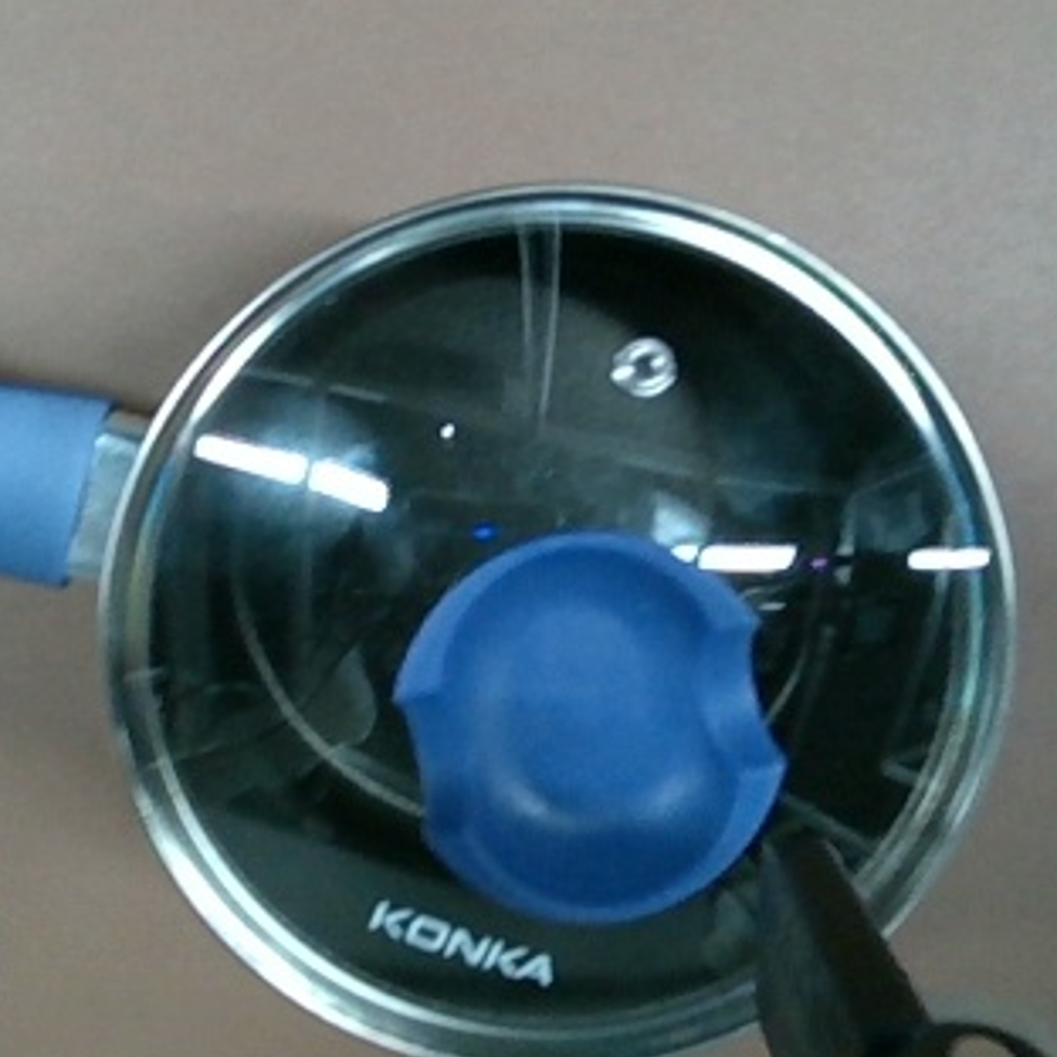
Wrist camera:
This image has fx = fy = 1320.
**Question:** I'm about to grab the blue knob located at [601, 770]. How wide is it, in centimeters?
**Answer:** 5.3cm

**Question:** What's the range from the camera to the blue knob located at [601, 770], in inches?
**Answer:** 8.1in

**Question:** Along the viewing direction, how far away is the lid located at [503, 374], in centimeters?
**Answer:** 26.9cm

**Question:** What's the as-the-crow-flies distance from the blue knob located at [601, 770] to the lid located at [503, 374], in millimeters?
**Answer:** 91mm

